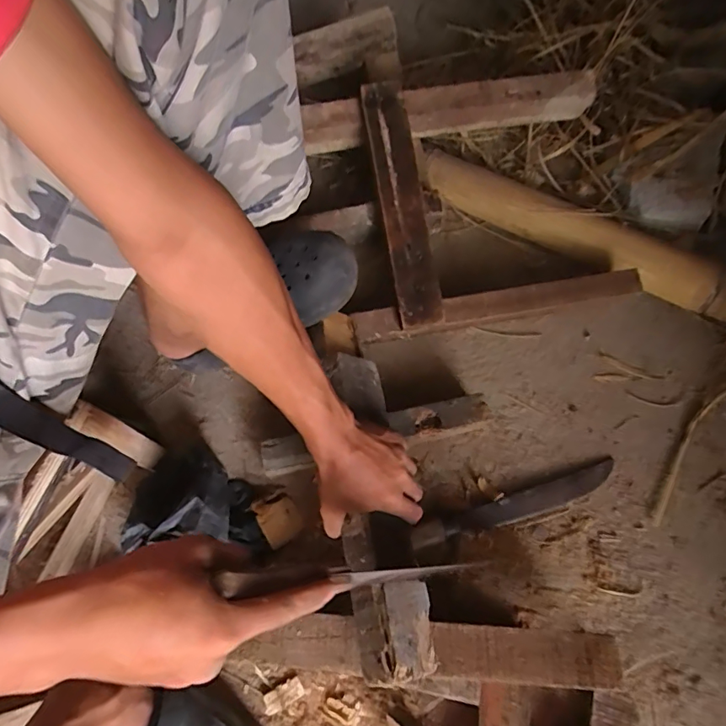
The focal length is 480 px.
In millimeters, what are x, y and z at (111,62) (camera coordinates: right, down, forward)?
(-133, -159, 252)

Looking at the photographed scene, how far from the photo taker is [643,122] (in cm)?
76.8

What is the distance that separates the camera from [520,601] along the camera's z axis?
57.7 cm

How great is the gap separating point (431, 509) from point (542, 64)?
0.814 metres

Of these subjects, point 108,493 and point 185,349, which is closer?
point 185,349

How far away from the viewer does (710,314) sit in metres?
0.724

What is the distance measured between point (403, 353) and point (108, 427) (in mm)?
405

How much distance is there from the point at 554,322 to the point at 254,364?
0.510 meters

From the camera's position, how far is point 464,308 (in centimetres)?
66.5

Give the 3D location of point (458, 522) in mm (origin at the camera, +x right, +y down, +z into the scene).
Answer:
(120, 201, 599)

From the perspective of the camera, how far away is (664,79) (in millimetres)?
863

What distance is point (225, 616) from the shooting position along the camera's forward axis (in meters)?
0.269

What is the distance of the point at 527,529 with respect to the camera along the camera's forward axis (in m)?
0.608

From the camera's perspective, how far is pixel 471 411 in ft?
2.001

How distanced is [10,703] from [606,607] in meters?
0.660

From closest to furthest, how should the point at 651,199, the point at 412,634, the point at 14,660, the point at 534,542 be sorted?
the point at 14,660 → the point at 412,634 → the point at 534,542 → the point at 651,199

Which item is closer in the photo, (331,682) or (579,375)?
(331,682)

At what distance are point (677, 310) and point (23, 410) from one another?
83.9 centimetres

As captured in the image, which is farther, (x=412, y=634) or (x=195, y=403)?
(x=195, y=403)

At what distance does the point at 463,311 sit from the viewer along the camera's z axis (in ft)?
2.184

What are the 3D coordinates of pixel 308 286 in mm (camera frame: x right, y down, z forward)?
(-63, -88, 552)

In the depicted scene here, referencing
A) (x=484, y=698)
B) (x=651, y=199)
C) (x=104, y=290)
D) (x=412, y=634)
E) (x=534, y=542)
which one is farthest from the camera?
(x=651, y=199)

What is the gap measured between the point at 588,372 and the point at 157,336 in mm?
592
